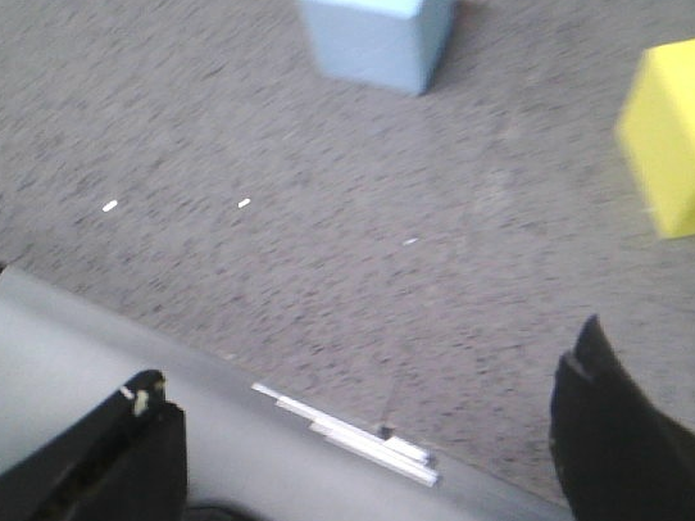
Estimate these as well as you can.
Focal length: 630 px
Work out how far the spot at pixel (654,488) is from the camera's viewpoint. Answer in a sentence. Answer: Seen from the camera, the spot at pixel (654,488) lies at a depth of 0.081 m.
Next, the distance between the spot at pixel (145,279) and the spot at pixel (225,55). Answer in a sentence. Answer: The direct distance between the spot at pixel (145,279) and the spot at pixel (225,55) works out to 0.140 m.
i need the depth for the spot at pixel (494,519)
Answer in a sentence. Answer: In camera coordinates, the spot at pixel (494,519) has a depth of 0.255 m.
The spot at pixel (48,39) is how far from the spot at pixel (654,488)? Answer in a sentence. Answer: Measured point to point, the spot at pixel (654,488) and the spot at pixel (48,39) are 0.419 m apart.
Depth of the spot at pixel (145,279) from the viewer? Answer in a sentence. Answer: The estimated depth of the spot at pixel (145,279) from the camera is 0.317 m.
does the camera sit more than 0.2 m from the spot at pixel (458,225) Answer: Yes
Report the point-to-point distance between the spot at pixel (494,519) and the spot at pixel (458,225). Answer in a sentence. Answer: The vector from the spot at pixel (494,519) to the spot at pixel (458,225) has a length of 0.128 m.
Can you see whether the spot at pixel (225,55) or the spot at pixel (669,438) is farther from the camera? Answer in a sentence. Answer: Measured from the camera, the farther of the spot at pixel (225,55) and the spot at pixel (669,438) is the spot at pixel (225,55).
